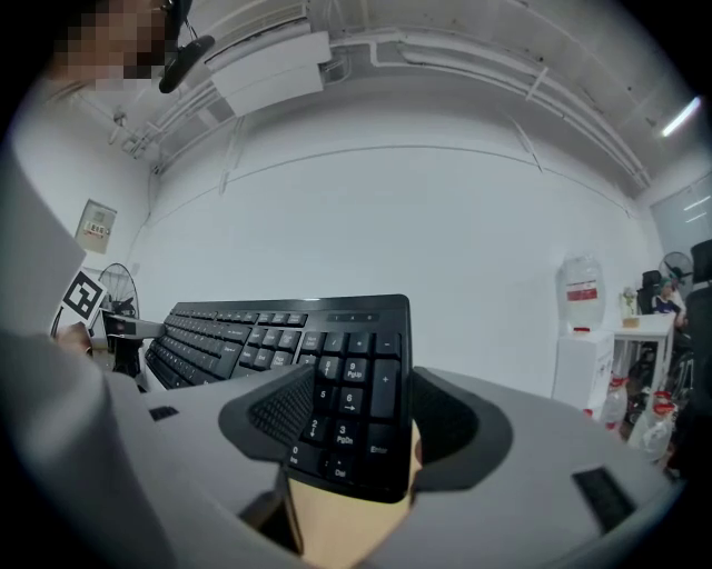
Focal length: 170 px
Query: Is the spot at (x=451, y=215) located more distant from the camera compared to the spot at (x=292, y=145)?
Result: no
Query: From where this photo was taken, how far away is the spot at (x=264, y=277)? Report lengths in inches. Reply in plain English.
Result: Approximately 33.8 in.
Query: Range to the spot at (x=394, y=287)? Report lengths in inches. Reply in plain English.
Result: 30.2 in, roughly.
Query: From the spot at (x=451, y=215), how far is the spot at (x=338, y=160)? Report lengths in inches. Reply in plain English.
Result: Approximately 29.6 in.
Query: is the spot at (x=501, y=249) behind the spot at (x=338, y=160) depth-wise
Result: no
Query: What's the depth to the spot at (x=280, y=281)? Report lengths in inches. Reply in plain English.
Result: Depth: 33.1 in.
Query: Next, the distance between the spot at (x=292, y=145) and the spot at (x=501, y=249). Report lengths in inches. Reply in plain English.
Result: Approximately 61.3 in.
